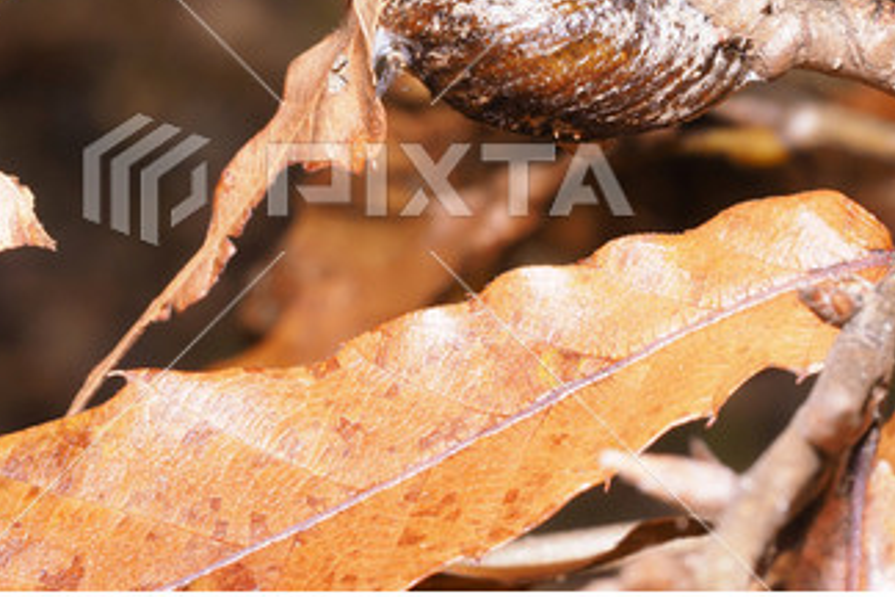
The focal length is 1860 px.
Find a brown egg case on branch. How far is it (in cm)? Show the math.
Position in the image: (553, 42)
Opposite edges: (379, 12), (752, 76)
Span in pixels = sqrt((752 - 379)^2 + (76 - 12)^2) = 378 px
True span ≈ 2.7 cm
Depth = focal length * true span / span in pixels = 1860 * 2.7 / 378 = 13.3 cm
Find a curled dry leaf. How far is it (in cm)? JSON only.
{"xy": [366, 427], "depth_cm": 13.3}
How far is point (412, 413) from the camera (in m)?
0.134
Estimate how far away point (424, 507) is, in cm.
13.2
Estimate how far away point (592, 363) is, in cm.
13.4
